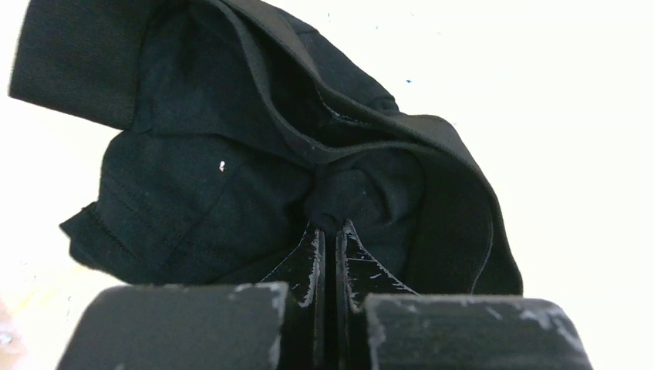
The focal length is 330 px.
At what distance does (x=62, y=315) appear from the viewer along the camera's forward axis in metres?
0.133

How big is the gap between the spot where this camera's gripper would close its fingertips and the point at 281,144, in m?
0.044

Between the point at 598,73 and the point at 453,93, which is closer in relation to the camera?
the point at 453,93

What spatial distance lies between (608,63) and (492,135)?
106 millimetres

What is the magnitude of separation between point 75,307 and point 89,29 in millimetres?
118

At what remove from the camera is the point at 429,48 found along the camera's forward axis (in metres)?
0.190

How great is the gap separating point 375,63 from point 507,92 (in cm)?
8.2

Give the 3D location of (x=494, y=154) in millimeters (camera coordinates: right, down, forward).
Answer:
(91, -17, 187)

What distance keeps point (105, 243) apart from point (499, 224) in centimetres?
16.3

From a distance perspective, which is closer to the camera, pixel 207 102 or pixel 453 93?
pixel 207 102

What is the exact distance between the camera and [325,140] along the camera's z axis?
14.5cm

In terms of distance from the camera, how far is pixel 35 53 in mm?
139

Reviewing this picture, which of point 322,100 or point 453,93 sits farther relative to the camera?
point 453,93

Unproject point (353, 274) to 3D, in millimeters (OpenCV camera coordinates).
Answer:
(5, 23, 86)

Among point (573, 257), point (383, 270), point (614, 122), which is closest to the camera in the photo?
point (383, 270)

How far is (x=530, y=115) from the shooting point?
19.6 cm

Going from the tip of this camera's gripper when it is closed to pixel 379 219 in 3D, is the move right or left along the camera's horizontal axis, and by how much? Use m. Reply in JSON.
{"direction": "right", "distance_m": 0.020}

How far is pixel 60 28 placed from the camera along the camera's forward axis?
0.461ft

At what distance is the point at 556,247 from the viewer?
0.185m

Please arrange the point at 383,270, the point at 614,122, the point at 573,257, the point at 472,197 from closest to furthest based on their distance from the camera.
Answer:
1. the point at 383,270
2. the point at 472,197
3. the point at 573,257
4. the point at 614,122

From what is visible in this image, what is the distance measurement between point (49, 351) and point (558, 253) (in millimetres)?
246

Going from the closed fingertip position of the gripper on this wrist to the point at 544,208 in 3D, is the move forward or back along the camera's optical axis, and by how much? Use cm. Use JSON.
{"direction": "forward", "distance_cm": 3.9}

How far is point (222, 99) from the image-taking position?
0.149 m

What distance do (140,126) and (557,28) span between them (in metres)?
0.250

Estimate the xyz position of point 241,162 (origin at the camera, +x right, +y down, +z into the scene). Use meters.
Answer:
(-0.041, -0.010, 0.150)

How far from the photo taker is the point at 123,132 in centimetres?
14.6

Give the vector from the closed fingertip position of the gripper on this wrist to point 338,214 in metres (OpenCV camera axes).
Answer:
(0.002, -0.007, -0.013)
